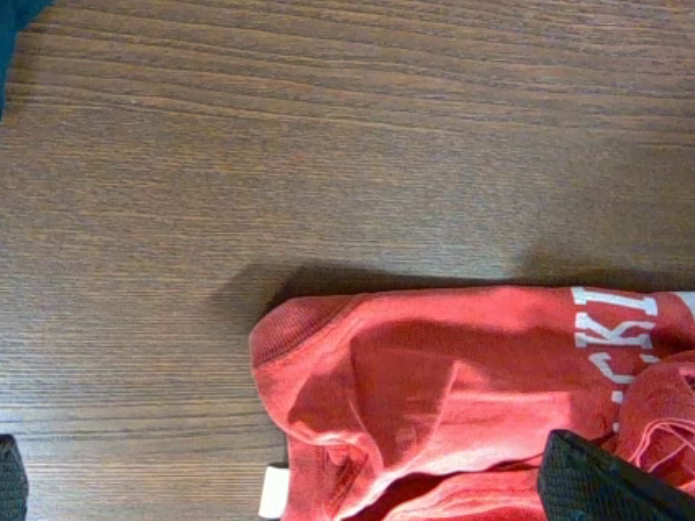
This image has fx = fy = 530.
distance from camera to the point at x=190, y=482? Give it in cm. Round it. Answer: Approx. 27 cm
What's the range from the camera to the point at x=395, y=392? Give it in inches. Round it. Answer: Approx. 10 in
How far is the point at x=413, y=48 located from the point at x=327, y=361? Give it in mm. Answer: Approx. 142 mm
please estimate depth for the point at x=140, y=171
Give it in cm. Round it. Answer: Approx. 22 cm
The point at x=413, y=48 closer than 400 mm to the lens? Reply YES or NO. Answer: YES
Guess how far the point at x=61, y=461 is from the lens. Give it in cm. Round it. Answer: Approx. 26 cm
